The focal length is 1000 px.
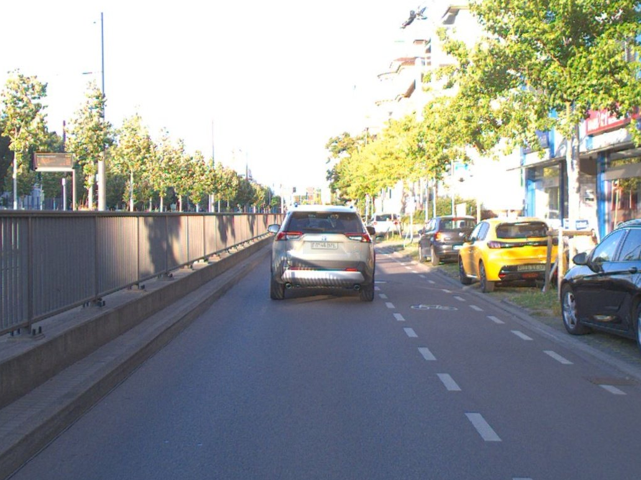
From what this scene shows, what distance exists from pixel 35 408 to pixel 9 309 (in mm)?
941

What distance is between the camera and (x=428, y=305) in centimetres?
1729

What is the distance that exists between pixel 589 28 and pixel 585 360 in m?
7.22

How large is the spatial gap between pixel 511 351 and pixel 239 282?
10.8 metres

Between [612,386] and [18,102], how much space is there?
991 inches

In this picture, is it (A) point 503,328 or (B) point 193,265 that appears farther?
(B) point 193,265

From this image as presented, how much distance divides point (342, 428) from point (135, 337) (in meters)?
4.40

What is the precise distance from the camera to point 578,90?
16713 mm

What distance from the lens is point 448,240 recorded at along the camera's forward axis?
30.2 metres

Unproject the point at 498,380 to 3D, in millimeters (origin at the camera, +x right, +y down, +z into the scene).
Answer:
(1666, 1263, 9434)

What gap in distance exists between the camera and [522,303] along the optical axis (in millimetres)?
16940

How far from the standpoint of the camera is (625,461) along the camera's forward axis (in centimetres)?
650

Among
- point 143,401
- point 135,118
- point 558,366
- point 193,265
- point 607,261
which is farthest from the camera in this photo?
point 135,118

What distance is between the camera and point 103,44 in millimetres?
44676

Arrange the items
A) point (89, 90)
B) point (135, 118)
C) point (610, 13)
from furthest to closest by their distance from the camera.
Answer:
point (135, 118) → point (89, 90) → point (610, 13)

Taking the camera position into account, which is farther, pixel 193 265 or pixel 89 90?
pixel 89 90

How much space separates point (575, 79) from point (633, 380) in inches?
318

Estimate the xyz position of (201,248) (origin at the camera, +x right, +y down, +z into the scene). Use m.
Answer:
(-2.36, 0.16, 19.98)

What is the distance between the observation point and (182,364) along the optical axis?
1023cm

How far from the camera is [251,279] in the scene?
2291cm

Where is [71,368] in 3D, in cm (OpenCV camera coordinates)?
(-214, 105, 868)

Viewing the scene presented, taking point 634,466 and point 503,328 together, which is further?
point 503,328

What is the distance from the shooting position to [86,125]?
40536mm
